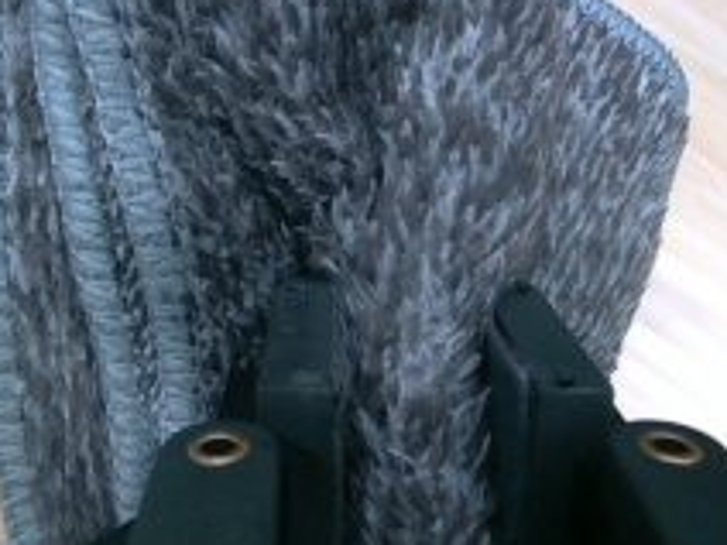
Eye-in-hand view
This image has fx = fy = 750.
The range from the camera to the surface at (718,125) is 11.4 in.
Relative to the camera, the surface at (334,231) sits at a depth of 3.6 in.
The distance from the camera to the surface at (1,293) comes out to 3.6 in.
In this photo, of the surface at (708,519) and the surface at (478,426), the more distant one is the surface at (478,426).
